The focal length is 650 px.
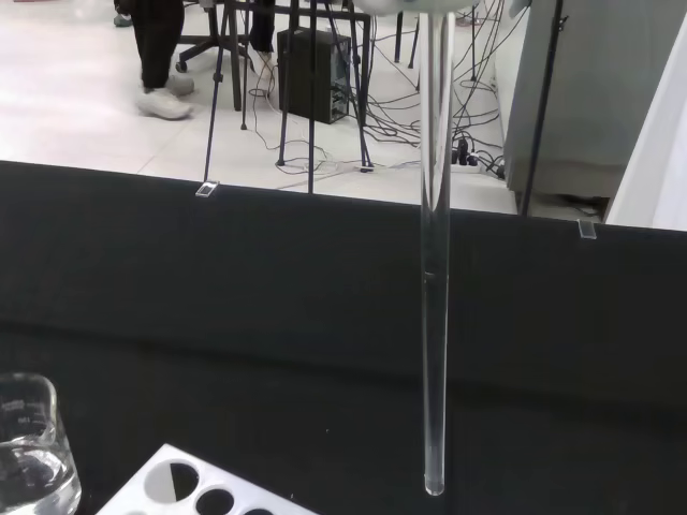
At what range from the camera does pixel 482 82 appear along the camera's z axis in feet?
11.993

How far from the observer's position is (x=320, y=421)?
54.8 centimetres

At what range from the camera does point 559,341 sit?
648 millimetres

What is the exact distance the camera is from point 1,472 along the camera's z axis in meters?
0.413

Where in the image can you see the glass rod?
[432,269]

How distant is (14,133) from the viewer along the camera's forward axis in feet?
9.519

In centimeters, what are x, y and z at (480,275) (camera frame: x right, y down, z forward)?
(15.1, 1.9, 74.1)

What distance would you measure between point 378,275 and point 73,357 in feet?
1.054

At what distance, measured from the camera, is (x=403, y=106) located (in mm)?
3362

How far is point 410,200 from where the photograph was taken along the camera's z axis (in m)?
2.519

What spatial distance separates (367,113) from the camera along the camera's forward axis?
3.229 metres

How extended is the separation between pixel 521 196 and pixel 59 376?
2128 millimetres

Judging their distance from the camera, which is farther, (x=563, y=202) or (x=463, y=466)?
(x=563, y=202)

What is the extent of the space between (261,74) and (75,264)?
299.9 cm

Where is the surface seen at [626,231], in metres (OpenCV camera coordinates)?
(0.355, -0.035, 0.840)

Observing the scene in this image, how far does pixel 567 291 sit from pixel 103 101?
9.935 ft

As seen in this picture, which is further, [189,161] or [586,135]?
[189,161]

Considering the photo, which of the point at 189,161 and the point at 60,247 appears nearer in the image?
the point at 60,247
